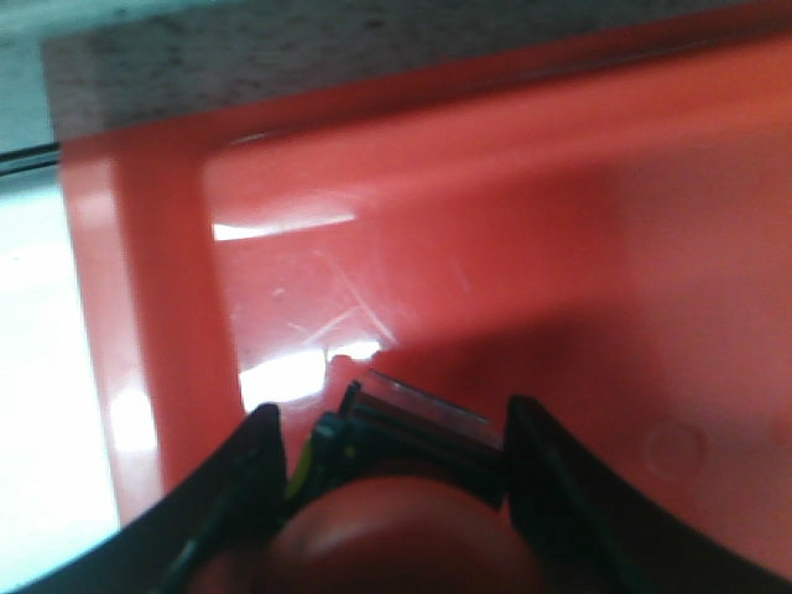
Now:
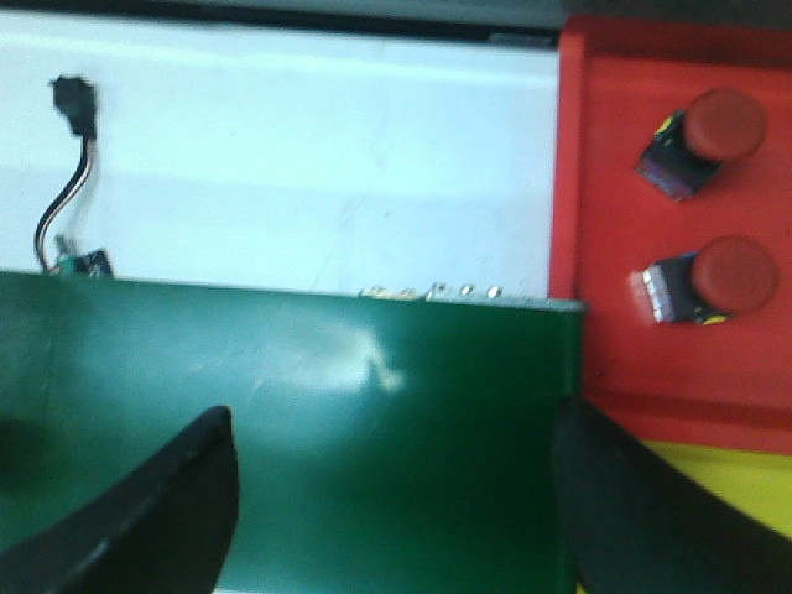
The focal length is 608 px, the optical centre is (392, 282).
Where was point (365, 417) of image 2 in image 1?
out of view
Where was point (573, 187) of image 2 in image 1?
hidden
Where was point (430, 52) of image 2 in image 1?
out of view
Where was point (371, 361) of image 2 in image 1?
out of view
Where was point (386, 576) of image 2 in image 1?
out of view
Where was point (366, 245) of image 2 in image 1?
out of view
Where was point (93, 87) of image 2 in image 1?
out of view
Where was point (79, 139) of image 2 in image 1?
out of view
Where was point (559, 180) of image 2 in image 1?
hidden
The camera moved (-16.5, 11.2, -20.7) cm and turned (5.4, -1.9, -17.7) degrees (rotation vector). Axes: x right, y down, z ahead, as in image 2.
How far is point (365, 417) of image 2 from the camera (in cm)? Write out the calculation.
Match in image 1: out of view, so can't triangulate
Depth ~ 29.1 cm
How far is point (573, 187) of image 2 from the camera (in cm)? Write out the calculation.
Match in image 1: hidden, so can't triangulate
Depth ~ 33.9 cm
